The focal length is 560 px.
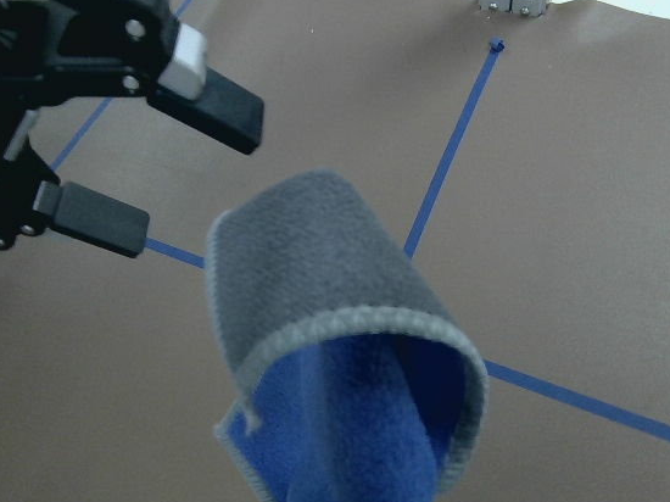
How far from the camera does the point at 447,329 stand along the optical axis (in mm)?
133

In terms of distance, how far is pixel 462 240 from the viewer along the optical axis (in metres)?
0.471

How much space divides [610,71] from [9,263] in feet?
1.992

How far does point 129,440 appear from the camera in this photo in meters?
0.435

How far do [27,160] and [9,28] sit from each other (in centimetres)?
7.1

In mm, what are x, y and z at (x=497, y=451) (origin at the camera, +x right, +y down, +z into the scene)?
(110, 135, 387)

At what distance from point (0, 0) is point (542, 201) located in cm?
41.2

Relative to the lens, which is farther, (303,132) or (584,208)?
(303,132)

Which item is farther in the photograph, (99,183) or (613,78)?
(99,183)

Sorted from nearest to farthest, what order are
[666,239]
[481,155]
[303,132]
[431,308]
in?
[431,308] < [666,239] < [481,155] < [303,132]

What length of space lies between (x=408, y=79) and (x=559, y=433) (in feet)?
1.180

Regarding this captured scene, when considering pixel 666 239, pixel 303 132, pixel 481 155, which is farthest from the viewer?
pixel 303 132

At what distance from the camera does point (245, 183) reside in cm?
54.3

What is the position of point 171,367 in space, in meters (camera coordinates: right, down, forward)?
(-0.134, 0.095, 0.460)

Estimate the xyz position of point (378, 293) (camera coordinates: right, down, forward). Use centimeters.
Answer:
(1.0, 1.0, 13.0)

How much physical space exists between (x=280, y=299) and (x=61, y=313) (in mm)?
442

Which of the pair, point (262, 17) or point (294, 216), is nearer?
point (294, 216)

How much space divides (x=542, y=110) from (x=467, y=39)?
0.123 metres

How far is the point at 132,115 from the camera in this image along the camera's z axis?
24.48 inches

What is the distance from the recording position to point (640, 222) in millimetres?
451

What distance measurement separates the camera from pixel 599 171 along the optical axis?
48.1 centimetres

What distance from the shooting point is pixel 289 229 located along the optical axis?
148mm

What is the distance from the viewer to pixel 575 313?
16.70 inches
